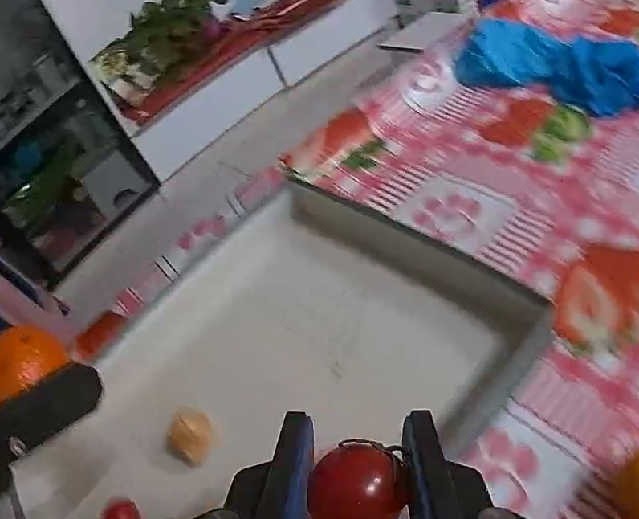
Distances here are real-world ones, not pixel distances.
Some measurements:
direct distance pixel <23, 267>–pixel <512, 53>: 146.5 centimeters
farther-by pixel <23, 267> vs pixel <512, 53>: 94.1 centimeters
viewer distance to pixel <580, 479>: 18.4 centimeters
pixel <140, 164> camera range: 149.2 centimeters
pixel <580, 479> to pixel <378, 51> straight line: 188.4 centimeters
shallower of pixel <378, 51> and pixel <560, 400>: pixel <560, 400>
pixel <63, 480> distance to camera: 28.1 centimeters
